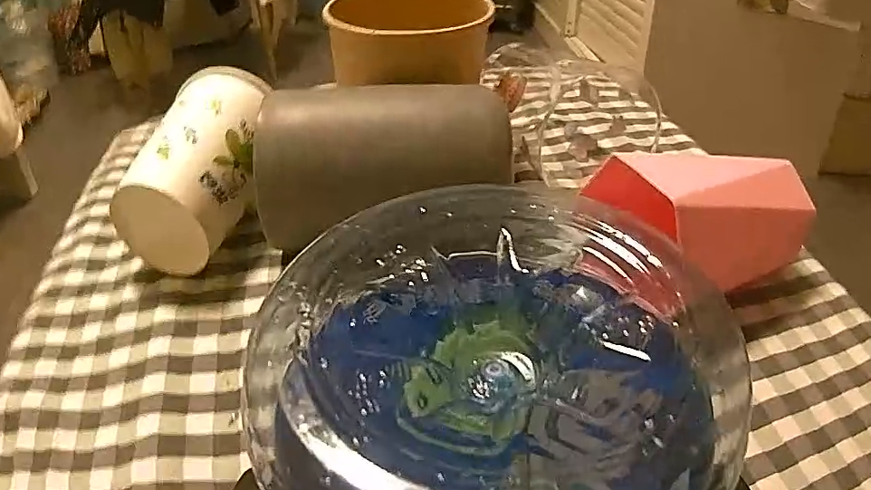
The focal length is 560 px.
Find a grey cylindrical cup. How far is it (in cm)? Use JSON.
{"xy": [337, 152], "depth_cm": 20.3}
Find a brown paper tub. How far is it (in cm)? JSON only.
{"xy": [392, 34], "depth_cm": 22.7}
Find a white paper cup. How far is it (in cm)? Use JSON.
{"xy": [186, 189], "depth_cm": 19.8}
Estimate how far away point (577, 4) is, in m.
1.756
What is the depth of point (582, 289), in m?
0.080
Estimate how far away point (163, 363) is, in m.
0.187
